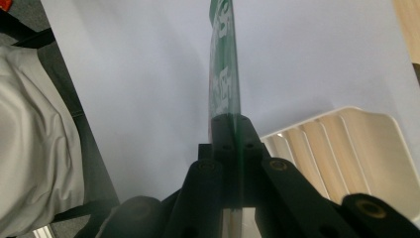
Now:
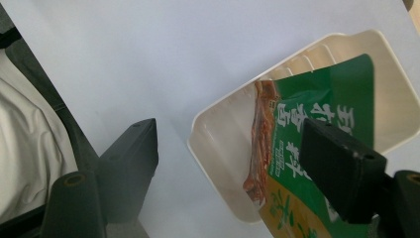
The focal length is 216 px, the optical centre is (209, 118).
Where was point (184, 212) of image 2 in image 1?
out of view
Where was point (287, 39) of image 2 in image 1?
[306, 98]
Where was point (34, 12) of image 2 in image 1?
[76, 32]
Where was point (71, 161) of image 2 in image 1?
[79, 167]
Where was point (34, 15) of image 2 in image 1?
[76, 35]
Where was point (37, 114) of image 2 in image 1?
[55, 118]
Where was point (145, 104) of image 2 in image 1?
[162, 134]
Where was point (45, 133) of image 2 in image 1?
[60, 138]
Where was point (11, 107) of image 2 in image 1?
[34, 109]
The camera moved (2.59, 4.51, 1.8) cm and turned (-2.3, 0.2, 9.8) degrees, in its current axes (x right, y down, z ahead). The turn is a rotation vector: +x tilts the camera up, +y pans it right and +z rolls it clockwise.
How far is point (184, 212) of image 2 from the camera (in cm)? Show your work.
Same point in image 1: out of view, so can't triangulate
Depth ~ 34.3 cm
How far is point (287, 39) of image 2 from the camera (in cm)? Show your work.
Same point in image 1: (306, 98)
Lens distortion: small
Corrected for the turn = (306, 98) rotated by (2.3, -0.2, -9.8) degrees = (300, 73)
Disparity in y = 73 - 39 = 34 px
Pixels from centre = 73 - 118 = -45 px
Depth = (focal length * move down - pixels from centre * move ahead) / disparity = (216 * 4.51 - (-45) * 1.8) / 34 = (974.16 - (-81)) / 34 = 1055.16 / 34 = 31.0 cm
